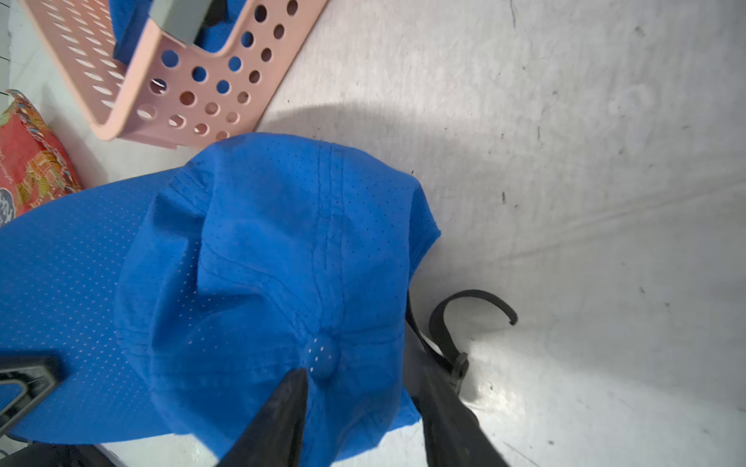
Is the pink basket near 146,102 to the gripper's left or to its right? Left
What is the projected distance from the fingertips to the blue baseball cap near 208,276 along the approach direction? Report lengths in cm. 2.5 cm
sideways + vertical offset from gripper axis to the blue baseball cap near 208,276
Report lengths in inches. 2.5 in to the left and 1.0 in up
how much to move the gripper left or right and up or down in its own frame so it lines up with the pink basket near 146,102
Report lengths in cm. 11.1 cm to the left and 8.4 cm up
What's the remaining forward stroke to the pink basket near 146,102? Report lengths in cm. 8.2 cm
